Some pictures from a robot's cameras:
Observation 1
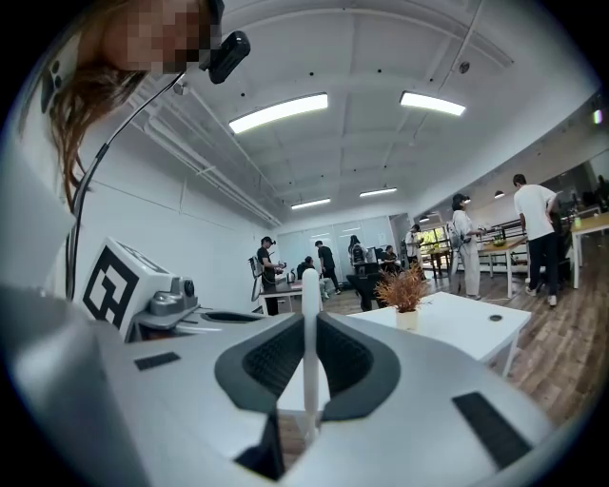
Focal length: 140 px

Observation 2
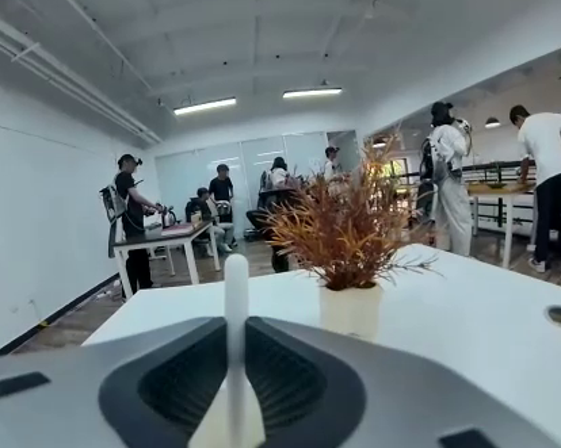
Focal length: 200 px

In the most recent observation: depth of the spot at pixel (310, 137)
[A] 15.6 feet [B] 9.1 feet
[A]
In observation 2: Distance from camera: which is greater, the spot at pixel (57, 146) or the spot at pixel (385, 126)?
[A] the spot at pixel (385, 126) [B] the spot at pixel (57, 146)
[A]
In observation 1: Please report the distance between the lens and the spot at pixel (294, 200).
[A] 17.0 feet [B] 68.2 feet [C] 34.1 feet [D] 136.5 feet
[A]
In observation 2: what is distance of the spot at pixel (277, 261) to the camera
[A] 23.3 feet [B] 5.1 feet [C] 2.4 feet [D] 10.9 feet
[B]
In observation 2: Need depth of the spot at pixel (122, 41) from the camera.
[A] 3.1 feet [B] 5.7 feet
[B]
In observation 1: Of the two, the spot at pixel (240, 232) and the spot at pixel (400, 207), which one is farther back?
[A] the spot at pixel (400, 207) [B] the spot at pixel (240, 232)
[A]
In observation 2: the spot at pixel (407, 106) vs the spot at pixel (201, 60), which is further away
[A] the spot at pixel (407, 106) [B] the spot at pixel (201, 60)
[A]
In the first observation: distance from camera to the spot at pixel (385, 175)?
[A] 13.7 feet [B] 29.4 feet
[A]
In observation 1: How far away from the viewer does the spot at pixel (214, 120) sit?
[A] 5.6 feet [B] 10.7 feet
[A]
